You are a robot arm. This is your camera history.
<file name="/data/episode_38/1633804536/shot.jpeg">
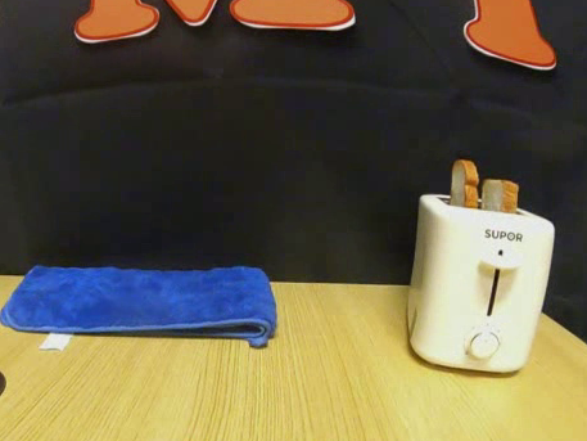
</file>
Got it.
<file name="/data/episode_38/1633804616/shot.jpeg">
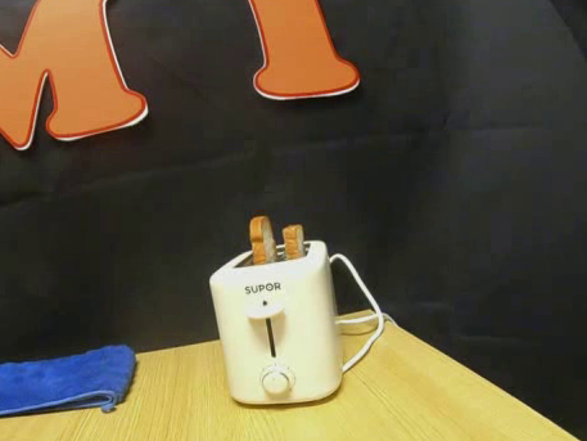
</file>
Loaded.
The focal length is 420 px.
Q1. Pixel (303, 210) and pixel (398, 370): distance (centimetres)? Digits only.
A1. 30.0

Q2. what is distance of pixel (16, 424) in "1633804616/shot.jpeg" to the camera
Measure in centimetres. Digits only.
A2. 36.2

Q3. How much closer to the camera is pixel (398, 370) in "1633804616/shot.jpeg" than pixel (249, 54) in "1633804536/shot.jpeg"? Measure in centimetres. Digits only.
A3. 7.1

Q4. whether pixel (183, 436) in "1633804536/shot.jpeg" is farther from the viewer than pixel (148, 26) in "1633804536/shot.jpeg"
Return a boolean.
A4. false

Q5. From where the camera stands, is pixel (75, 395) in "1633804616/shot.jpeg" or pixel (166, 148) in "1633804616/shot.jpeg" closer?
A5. pixel (75, 395) in "1633804616/shot.jpeg"

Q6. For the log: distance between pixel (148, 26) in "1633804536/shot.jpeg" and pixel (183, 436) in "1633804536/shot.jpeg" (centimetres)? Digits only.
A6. 55.6

